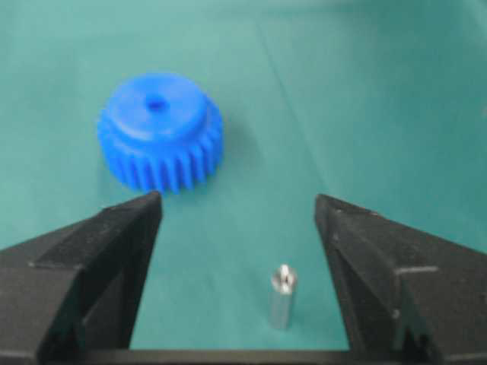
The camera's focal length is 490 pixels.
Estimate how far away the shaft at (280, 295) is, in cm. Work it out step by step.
True span: about 1.0 cm
Edges: (271, 294), (292, 298)
Span in pixels = sqrt((292 - 271)^2 + (298 - 294)^2) = 21 px
Depth = focal length * true span / span in pixels = 490 * 1.0 / 21 = 23.3 cm
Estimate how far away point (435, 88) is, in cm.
38.4
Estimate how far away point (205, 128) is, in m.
0.314
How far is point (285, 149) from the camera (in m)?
0.344
